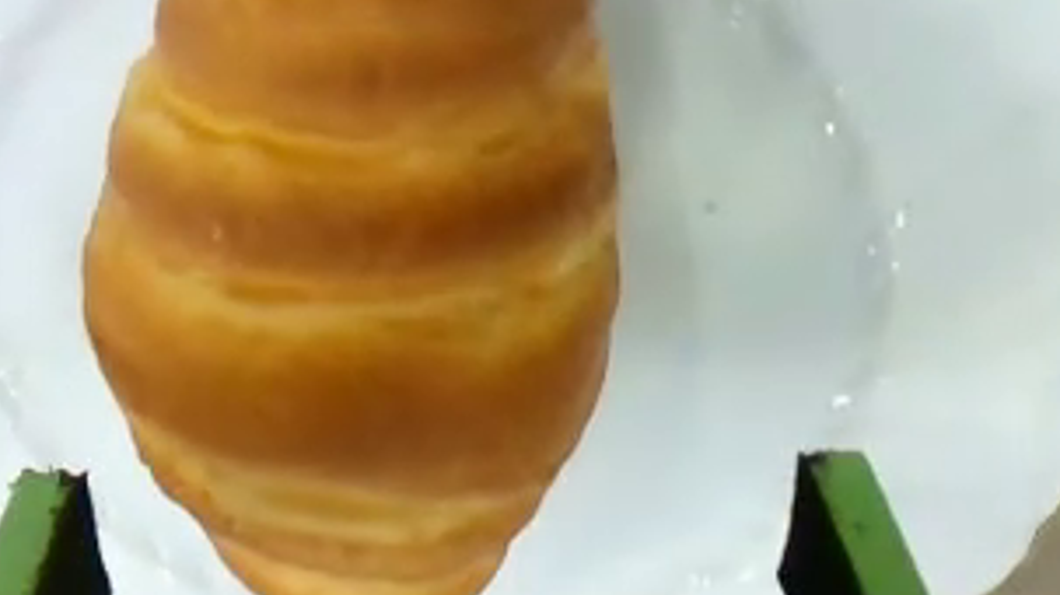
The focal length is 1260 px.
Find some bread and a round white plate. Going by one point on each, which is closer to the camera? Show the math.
Bread: pixel (351, 260), depth ≈ 13.6 cm
Round white plate: pixel (869, 61), depth ≈ 15.6 cm
Depths: 13.6 < 15.6
Closer: bread
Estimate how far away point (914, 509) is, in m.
0.190
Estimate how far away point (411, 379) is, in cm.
13.8
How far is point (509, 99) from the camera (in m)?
0.134
